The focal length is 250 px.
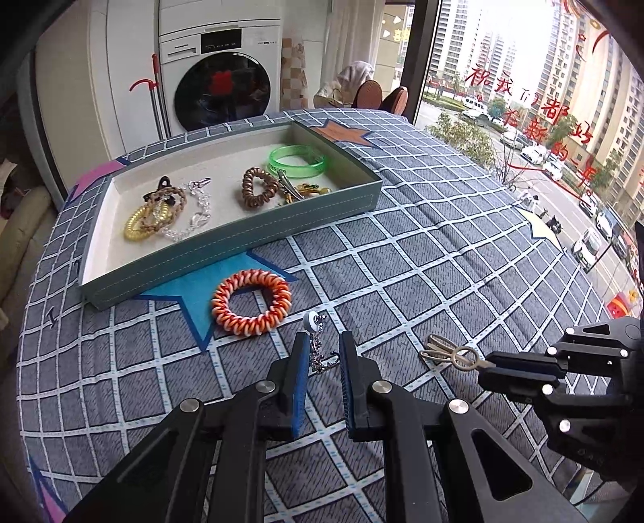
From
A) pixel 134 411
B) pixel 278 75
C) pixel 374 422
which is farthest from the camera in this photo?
pixel 278 75

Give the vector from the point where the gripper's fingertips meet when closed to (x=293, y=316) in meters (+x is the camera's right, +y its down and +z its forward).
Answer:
(-0.021, -0.006, 0.038)

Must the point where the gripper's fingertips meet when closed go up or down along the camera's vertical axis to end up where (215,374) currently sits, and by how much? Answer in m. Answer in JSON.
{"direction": "down", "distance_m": 0.028}

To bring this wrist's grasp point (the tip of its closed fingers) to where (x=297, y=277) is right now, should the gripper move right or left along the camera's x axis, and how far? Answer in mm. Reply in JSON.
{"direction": "left", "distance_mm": 21}

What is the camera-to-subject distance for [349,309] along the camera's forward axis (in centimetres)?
17.5

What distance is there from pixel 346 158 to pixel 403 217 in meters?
0.09

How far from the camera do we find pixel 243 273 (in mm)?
174

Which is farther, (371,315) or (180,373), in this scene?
(371,315)

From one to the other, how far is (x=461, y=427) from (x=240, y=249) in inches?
7.44

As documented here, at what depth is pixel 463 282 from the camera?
0.20 metres

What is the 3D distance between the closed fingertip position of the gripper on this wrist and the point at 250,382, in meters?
0.05

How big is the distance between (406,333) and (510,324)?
109 millimetres

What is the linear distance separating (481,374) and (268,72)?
1408 mm

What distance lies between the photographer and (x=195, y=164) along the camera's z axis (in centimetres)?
29.1

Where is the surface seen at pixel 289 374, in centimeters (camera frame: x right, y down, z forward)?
(-1.3, 3.7, 8.8)

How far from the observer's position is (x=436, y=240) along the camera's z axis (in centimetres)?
22.8

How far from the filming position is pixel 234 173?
27.3 centimetres

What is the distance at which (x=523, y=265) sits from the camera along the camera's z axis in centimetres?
22.5

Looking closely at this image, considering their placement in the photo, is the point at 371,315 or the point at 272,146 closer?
the point at 371,315

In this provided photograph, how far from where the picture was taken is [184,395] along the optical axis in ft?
0.41

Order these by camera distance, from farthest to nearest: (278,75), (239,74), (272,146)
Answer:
(278,75) > (239,74) > (272,146)

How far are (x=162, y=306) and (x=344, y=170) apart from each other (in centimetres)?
23.5

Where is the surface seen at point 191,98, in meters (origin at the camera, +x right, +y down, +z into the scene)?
(-0.632, -0.839, 0.827)

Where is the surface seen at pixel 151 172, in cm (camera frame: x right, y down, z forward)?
(-24.0, -14.2, 26.0)

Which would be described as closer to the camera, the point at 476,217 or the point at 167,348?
the point at 167,348

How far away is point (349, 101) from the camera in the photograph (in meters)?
0.85
